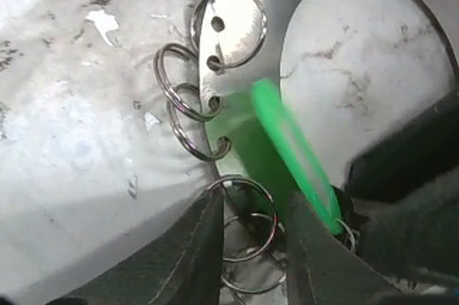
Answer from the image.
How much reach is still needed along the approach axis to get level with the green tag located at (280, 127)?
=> 1.7 cm
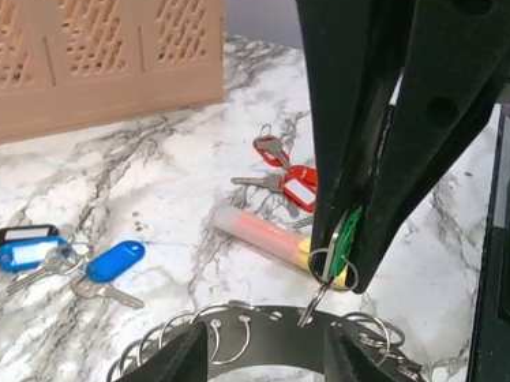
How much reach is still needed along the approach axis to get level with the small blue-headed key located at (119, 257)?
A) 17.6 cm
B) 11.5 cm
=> A) 17.6 cm
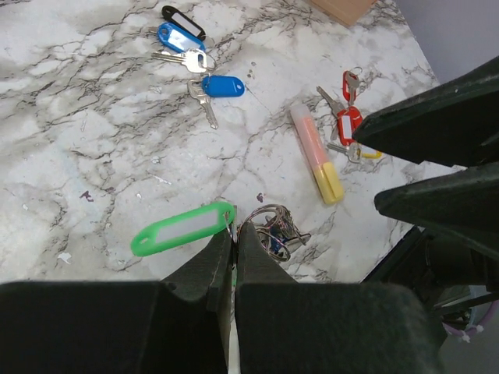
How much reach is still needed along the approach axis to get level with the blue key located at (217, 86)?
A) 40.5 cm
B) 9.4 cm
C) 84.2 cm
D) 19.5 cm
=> D) 19.5 cm
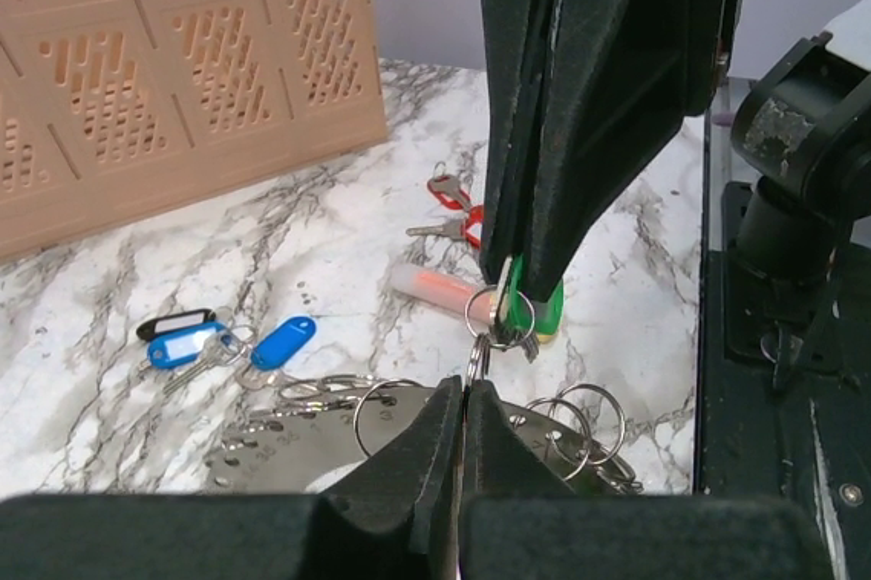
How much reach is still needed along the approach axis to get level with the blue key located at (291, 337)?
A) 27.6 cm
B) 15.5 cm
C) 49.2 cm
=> B) 15.5 cm
